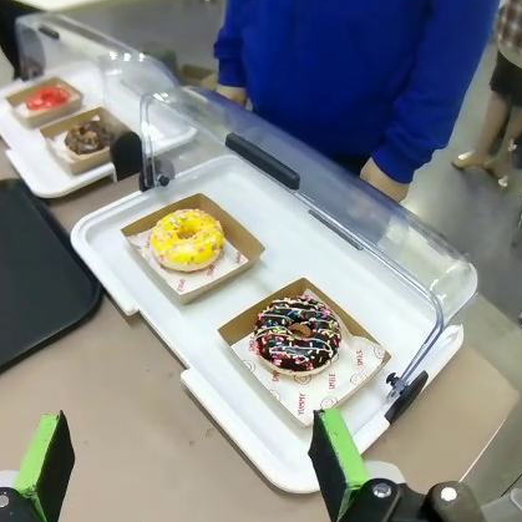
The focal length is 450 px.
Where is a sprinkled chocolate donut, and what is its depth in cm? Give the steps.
Pixel: (298, 332)
Edge pixels: (254, 334), (340, 334)
Size in pixels = 340 - 254 = 86 px
Actual size ≈ 9.1 cm
Depth = focal length × actual size / size in pixels = 450 × 9.1 / 86 = 47.6 cm
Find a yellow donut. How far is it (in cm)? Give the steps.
Pixel: (187, 238)
Edge pixels: (151, 240), (223, 240)
Size in pixels = 223 - 151 = 72 px
Actual size ≈ 9.0 cm
Depth = focal length × actual size / size in pixels = 450 × 9.0 / 72 = 56.2 cm
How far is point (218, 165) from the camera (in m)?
0.693
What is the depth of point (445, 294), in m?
0.333
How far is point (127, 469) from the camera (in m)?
0.405
